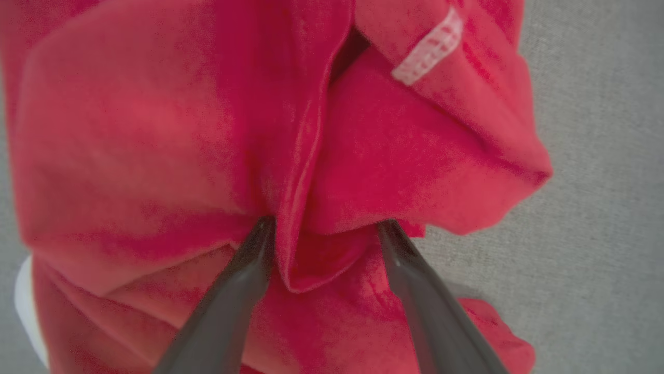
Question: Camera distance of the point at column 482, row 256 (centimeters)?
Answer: 13.7 cm from the camera.

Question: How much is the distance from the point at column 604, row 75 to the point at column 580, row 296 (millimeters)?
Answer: I get 135 mm.

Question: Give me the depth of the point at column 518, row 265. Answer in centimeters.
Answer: Roughly 13.9 cm.

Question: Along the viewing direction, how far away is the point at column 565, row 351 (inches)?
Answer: The point at column 565, row 351 sits about 5.8 in away.

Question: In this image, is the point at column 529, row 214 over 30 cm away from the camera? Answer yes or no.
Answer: no

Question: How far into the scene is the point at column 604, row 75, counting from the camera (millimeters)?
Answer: Roughly 144 mm.

